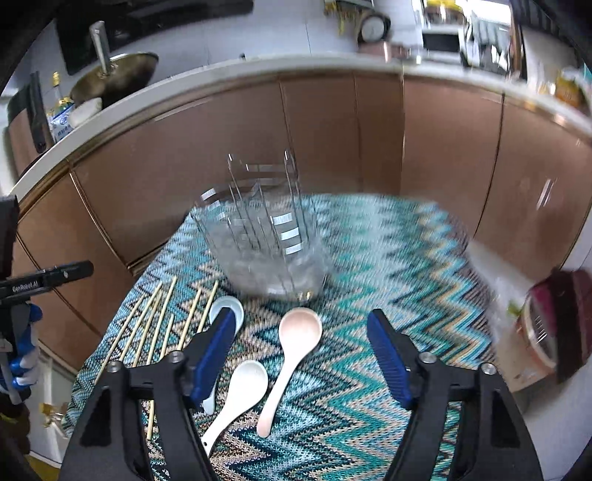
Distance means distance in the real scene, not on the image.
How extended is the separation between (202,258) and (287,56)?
0.552 m

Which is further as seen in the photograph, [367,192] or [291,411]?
[367,192]

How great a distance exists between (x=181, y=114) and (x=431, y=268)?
0.577 meters

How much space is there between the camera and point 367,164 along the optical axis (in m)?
0.837

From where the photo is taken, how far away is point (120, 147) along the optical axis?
1.129 ft

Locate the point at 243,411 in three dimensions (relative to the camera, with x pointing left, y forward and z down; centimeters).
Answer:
(6.0, 18.8, 16.6)

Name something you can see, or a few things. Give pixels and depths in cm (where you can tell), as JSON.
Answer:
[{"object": "wok", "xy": [118, 74]}, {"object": "pale blue spoon", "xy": [238, 312]}, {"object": "pink spoon", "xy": [292, 348], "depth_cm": 23.5}, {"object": "white spoon", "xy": [241, 392], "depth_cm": 20.3}, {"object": "white counter", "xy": [207, 70], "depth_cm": 36.3}, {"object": "dark red box", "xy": [555, 326]}]

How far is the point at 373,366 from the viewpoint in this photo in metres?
0.209

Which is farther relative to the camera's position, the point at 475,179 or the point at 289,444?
the point at 475,179

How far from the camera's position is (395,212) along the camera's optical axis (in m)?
0.398

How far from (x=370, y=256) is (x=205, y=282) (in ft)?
0.851

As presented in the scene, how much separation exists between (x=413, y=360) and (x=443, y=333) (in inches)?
7.85

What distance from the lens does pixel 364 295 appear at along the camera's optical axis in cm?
27.9

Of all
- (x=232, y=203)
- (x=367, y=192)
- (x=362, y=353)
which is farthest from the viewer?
(x=367, y=192)

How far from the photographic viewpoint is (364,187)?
0.898 meters

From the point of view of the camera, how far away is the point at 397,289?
0.908 feet

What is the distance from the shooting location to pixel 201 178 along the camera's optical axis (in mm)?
511

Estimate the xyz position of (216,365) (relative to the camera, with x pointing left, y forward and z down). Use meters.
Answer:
(0.035, 0.081, 0.047)
